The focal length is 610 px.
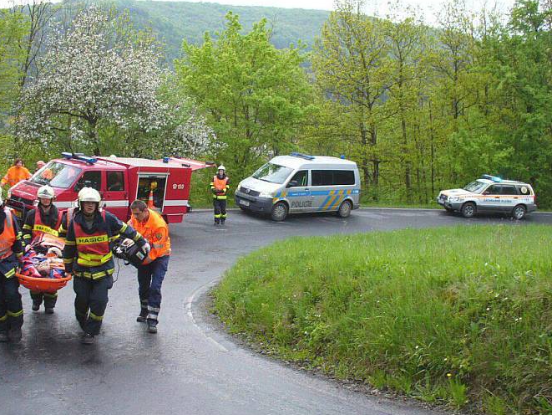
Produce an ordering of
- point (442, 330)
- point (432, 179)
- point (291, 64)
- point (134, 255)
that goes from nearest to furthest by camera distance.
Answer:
1. point (442, 330)
2. point (134, 255)
3. point (291, 64)
4. point (432, 179)

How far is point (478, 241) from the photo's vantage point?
40.1ft

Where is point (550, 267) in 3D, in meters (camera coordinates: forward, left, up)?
(7.39, -3.31, -0.72)

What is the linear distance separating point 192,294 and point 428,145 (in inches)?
1299

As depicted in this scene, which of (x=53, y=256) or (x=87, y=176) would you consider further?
(x=87, y=176)

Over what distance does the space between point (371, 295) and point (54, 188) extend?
10.9 m

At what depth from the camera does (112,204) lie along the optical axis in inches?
657

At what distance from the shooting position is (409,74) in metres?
39.9

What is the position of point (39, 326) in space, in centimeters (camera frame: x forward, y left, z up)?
(875, 345, -174)

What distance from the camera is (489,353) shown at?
6.42 meters

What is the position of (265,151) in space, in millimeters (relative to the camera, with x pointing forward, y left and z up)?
(35112, 634, 3270)

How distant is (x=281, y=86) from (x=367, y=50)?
775cm

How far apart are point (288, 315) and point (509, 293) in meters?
3.22

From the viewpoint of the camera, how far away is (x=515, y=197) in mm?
28862

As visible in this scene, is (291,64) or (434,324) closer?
(434,324)

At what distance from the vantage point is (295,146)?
35.7 metres

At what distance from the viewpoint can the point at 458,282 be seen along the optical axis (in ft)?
24.7

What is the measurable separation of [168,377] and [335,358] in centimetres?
211

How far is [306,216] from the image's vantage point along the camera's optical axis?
2539cm

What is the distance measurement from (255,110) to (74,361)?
27.6 metres

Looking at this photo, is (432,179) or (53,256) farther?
(432,179)

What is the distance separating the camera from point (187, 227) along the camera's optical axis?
66.9 ft

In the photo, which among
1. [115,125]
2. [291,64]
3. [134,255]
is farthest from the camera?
[291,64]
